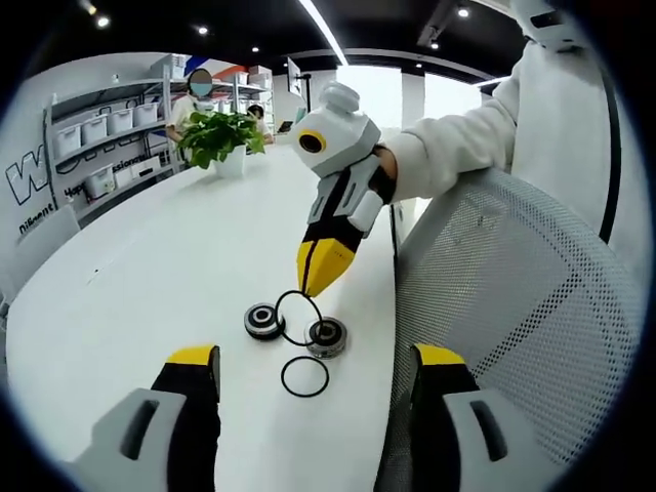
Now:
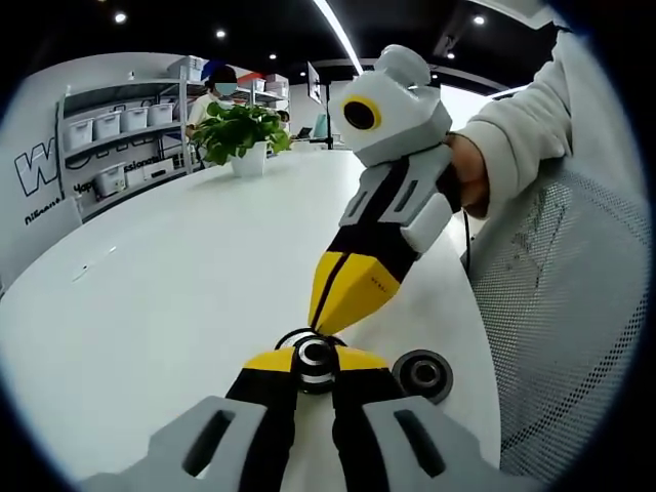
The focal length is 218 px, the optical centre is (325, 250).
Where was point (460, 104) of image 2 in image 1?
[444, 92]
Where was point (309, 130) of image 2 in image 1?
[289, 124]
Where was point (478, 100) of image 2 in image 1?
[462, 88]
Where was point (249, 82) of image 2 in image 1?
[232, 76]
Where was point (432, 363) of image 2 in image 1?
[334, 323]
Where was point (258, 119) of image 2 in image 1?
[236, 125]
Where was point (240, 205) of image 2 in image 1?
[222, 208]
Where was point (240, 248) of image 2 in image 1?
[222, 247]
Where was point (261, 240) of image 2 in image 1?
[238, 240]
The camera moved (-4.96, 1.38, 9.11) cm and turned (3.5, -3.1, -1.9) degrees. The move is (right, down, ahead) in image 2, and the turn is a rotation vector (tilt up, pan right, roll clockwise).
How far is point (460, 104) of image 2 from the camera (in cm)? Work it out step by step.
In image 1: (444, 92)
Lens distortion: too large to triangulate
Depth ≈ 373.8 cm
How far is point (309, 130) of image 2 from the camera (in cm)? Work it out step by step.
In image 1: (289, 124)
Lens distortion: too large to triangulate
Depth ≈ 189.1 cm
